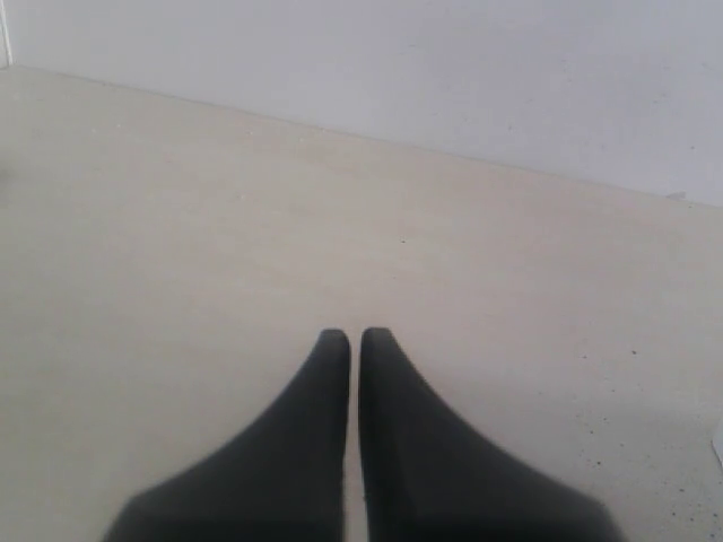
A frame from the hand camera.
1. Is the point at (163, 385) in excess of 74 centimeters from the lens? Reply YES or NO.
NO.
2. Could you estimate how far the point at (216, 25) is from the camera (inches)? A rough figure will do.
The depth is 25 inches.
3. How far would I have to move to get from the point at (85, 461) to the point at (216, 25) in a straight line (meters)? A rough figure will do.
It's about 0.50 meters.
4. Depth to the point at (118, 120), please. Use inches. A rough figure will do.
Approximately 24 inches.
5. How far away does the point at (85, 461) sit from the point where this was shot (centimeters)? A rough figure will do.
The depth is 28 centimeters.
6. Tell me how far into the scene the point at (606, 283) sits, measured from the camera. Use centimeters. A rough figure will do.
Its depth is about 50 centimeters.
